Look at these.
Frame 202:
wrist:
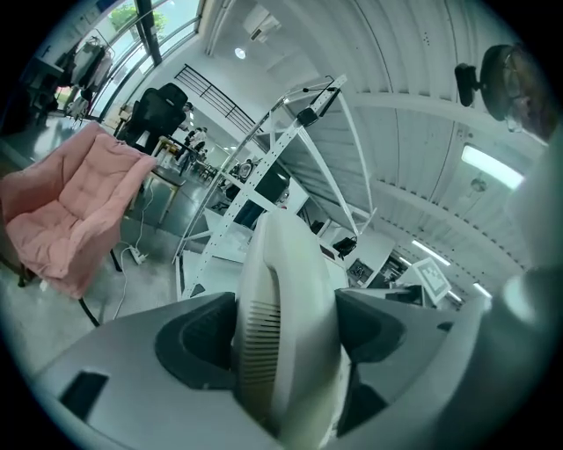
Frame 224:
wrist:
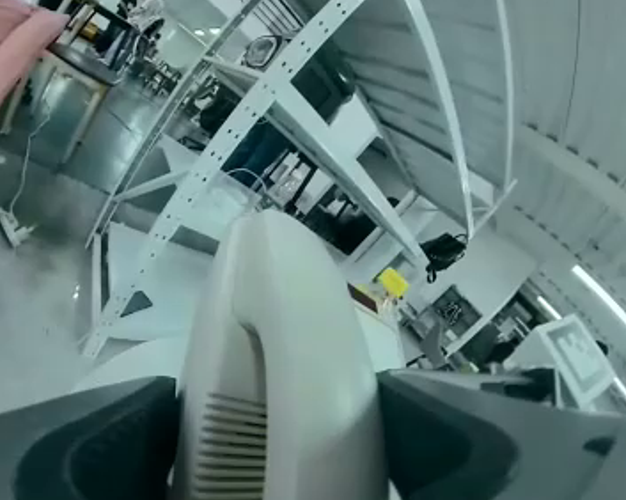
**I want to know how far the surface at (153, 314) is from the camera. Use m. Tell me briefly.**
About 0.85 metres from the camera.

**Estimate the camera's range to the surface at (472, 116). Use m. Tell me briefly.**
Looks like 1.43 metres.

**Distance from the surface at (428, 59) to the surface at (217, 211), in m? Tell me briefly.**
They're about 0.76 metres apart.

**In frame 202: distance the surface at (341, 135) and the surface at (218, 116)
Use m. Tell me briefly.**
Approximately 6.28 metres.

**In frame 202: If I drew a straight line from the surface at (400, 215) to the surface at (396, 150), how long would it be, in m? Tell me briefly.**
I get 2.11 metres.

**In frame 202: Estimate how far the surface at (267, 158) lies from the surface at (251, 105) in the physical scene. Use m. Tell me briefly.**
Straight line: 6.73 metres.

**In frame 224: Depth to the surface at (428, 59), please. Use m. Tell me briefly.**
The surface at (428, 59) sits about 0.67 metres away.

